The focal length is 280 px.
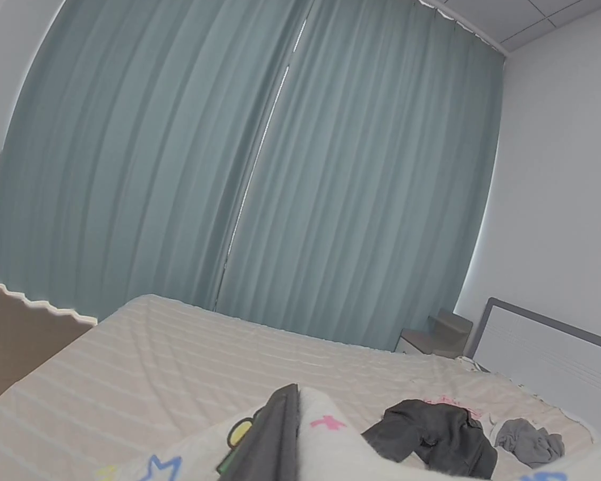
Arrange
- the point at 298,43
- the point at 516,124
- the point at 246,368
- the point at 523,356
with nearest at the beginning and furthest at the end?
the point at 246,368 → the point at 523,356 → the point at 298,43 → the point at 516,124

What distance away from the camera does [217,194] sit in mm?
1478

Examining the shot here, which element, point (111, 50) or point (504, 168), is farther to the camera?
point (504, 168)

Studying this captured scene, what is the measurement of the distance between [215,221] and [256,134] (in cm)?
54.4

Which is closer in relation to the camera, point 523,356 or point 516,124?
point 523,356

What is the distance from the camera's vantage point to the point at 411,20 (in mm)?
1634

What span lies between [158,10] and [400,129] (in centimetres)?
175.2

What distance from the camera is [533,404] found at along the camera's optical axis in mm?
831

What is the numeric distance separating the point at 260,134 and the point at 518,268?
1779 mm

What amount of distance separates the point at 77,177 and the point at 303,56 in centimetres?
154.3

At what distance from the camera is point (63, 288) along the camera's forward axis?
1.366 metres

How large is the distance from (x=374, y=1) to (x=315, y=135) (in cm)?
120.0

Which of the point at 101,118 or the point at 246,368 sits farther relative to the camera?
the point at 101,118

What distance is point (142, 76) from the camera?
1.338m

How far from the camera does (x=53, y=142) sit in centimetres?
126.3

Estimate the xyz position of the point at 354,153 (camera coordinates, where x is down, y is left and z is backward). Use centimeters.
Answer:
(-52.8, -32.6, -162.0)

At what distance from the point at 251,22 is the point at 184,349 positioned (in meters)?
1.818

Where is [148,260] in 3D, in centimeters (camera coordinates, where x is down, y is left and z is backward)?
(10.9, 86.4, -144.0)

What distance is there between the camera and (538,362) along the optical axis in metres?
1.092

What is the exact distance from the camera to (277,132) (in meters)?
1.521

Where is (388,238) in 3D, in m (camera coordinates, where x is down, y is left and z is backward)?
(-0.015, -0.559, -1.700)

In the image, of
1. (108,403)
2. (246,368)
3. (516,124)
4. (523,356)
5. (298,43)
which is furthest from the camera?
(516,124)

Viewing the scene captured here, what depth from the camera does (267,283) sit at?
1.578 metres
